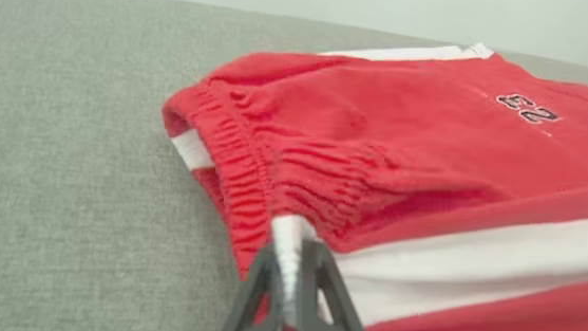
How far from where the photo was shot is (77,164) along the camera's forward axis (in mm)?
212

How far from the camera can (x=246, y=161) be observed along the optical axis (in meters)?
0.196

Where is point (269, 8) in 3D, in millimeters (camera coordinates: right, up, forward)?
(-28, 179, 631)

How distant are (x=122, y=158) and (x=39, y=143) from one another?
1.38 inches

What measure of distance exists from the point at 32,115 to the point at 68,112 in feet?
0.051

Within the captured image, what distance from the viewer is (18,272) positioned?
16.5 centimetres

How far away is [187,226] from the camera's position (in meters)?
0.199

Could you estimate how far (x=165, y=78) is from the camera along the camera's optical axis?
0.287 meters

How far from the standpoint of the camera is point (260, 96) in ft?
0.815

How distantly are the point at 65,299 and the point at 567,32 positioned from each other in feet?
2.455

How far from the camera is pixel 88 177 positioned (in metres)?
0.208

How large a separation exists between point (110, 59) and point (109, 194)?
11.7 centimetres

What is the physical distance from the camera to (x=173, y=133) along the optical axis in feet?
0.763

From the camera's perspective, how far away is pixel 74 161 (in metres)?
0.214

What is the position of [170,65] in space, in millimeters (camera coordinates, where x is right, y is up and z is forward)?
(-70, 56, 305)

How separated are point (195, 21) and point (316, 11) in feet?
0.965

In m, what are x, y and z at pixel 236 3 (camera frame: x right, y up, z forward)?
(-0.065, 0.183, 0.621)

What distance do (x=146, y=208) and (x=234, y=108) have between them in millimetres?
62
